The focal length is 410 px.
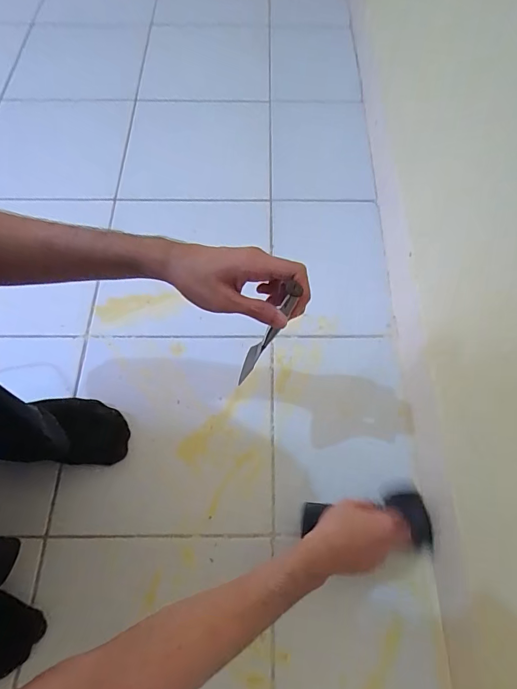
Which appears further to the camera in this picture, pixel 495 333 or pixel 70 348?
pixel 70 348

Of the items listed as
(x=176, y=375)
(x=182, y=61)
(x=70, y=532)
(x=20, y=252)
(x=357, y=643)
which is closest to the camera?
(x=20, y=252)

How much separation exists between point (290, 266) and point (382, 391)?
329 mm

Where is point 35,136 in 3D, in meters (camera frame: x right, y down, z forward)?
(-0.607, -0.564, 1.183)

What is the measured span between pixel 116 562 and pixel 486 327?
0.59 m

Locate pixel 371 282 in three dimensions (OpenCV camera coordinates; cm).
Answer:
(25.3, -13.5, 91.9)

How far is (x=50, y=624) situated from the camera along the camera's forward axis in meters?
0.49

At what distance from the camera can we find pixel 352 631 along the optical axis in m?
0.49

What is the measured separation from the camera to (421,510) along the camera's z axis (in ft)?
1.74

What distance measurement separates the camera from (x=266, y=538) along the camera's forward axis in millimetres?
542

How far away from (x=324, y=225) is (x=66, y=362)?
552 mm

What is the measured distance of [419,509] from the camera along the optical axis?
53.0 centimetres

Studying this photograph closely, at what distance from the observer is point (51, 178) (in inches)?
50.49

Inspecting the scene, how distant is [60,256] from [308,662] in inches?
21.17

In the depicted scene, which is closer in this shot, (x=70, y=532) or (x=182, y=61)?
(x=70, y=532)

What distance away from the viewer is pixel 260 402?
0.63 m

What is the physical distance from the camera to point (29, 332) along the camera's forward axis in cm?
68.0

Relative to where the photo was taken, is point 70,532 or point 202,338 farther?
point 202,338

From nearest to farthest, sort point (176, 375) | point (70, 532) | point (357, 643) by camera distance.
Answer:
point (357, 643) → point (70, 532) → point (176, 375)

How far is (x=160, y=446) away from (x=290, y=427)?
194 millimetres

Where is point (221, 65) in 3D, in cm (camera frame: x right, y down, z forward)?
(-10.8, -82.2, 127.2)

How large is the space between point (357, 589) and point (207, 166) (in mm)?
1023

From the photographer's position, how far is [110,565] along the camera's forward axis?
533 mm
